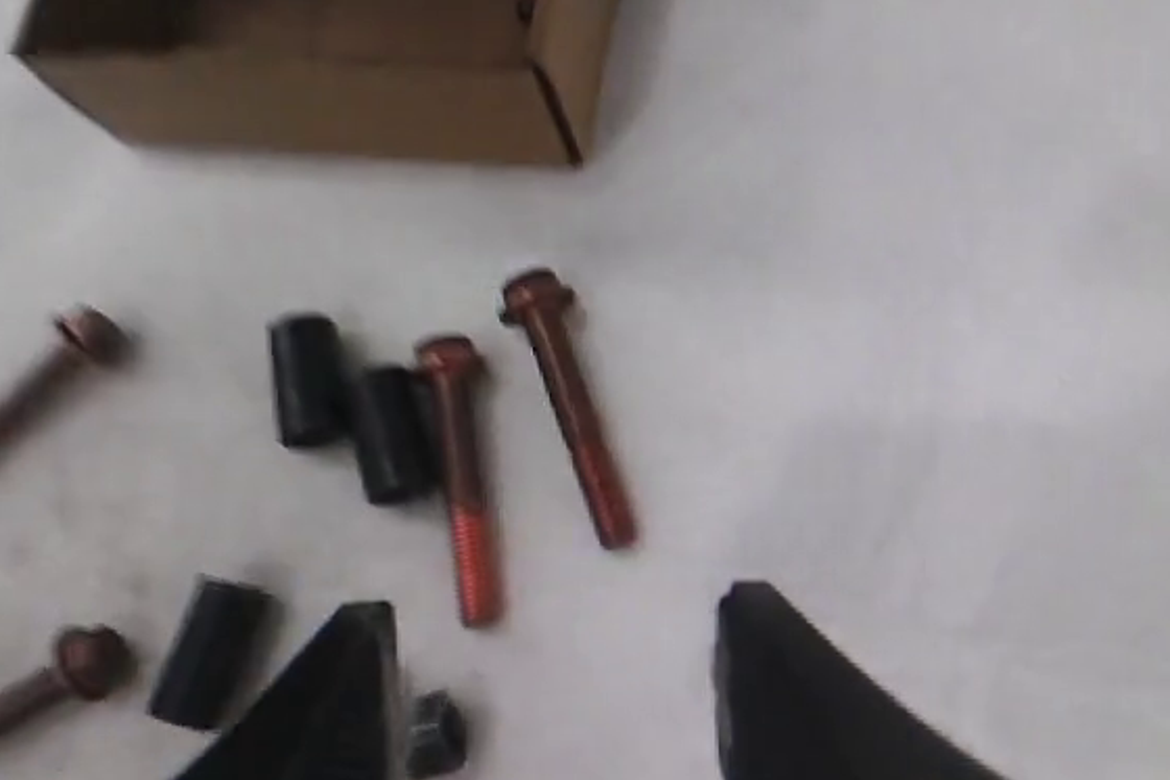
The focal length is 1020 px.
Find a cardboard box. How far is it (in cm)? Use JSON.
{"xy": [356, 36], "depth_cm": 32.2}
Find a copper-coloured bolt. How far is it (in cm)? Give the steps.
Position in the image: (535, 297)
Edge pixels: (523, 273), (637, 530)
Size in pixels = √((637 − 523)² + (530 − 273)²) = 281 px
True size ≈ 7.1 cm
Distance from the camera = focal length × true size / size in pixels = 1020 × 7.1 / 281 = 25.8 cm
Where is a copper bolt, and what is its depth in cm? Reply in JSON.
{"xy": [90, 657], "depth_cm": 26.3}
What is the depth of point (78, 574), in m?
0.288
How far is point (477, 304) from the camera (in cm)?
28.0
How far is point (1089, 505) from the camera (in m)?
0.222
